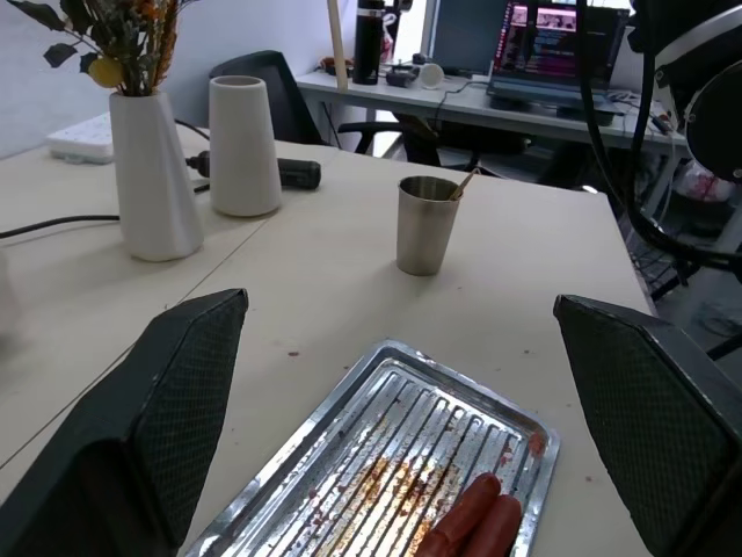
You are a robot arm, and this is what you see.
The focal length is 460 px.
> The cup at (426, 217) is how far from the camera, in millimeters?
Roughly 408 mm
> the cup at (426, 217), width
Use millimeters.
Roughly 51 mm
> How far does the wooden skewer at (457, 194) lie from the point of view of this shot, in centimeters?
Roughly 41.5 cm
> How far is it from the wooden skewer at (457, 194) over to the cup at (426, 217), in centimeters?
Roughly 3.8 cm
